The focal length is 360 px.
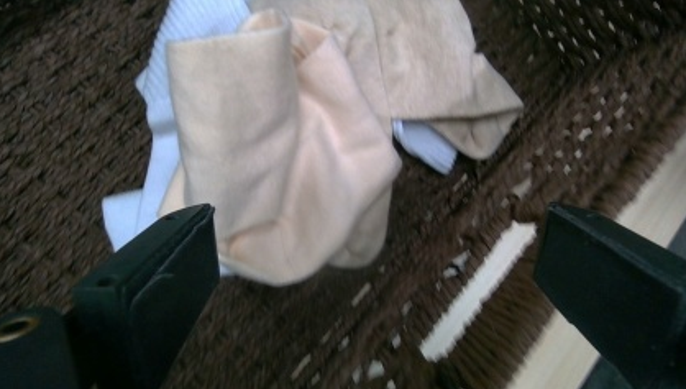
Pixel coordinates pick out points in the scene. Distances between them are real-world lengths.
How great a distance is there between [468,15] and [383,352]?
0.738 feet

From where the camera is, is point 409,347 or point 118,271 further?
point 409,347

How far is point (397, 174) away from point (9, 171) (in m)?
0.196

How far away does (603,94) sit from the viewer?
0.639 feet

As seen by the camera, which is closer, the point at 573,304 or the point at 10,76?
the point at 573,304

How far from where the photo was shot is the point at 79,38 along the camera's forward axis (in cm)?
18.5

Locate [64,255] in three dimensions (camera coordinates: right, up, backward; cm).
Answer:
(-13.8, -3.0, -17.4)

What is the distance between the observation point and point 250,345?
0.193 meters

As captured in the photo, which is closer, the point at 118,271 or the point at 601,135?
the point at 118,271

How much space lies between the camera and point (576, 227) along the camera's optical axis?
0.259ft

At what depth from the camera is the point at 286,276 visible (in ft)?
0.568

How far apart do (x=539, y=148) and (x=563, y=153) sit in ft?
0.068

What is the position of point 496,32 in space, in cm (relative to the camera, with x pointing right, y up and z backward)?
(10.8, 11.5, -25.1)

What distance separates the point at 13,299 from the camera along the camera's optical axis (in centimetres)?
16.7

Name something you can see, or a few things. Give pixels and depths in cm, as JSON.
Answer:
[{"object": "peach cloth", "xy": [289, 146], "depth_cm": 16.9}]

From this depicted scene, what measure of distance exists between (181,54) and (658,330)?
5.79 inches

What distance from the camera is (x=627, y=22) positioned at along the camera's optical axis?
8.22 inches

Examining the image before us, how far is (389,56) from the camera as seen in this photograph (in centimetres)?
20.8
